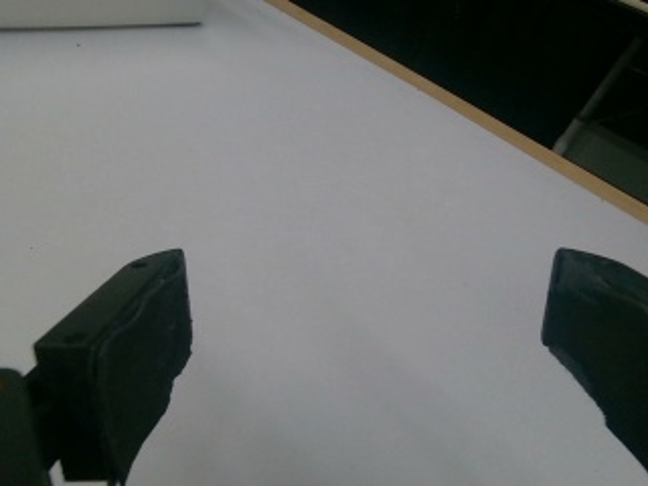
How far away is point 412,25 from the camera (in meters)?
1.45

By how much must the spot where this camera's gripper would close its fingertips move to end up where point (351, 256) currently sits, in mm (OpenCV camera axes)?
(5, -2, 124)

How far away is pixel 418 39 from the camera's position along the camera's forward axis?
4.793ft

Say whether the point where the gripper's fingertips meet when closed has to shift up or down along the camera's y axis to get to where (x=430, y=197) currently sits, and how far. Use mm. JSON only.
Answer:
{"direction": "up", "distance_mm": 40}

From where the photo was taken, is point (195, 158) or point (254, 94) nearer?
point (195, 158)

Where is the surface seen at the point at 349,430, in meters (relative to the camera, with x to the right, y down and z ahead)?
(0.010, 0.071, 0.165)

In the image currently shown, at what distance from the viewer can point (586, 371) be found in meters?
0.08

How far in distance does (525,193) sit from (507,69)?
1.71 metres

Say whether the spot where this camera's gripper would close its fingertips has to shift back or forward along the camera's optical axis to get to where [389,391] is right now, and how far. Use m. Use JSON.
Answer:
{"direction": "forward", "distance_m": 0.070}

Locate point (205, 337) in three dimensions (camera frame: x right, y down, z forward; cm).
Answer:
(-4.8, 3.8, 17.7)

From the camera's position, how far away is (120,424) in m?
0.07

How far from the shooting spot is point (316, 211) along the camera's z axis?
0.26 m

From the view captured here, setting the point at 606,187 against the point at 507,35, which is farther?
the point at 507,35

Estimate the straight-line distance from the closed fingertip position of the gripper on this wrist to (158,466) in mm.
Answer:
93

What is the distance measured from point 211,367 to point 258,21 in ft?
1.36

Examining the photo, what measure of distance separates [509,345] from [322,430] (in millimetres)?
111

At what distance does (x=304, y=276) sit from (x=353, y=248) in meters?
0.04

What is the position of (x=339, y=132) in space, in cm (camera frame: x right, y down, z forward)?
(1.2, -8.4, 33.3)

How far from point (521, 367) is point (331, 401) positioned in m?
0.10

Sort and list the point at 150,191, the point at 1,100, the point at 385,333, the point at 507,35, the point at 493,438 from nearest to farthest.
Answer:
the point at 493,438 → the point at 385,333 → the point at 150,191 → the point at 1,100 → the point at 507,35

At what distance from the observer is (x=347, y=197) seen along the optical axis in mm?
274

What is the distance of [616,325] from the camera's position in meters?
0.08

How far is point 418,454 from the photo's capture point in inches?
6.51

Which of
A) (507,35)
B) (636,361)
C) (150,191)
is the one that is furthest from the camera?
(507,35)

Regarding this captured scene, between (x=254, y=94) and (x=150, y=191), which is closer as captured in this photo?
(x=150, y=191)

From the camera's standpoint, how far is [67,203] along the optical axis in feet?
0.69

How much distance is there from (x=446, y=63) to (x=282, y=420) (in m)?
1.65
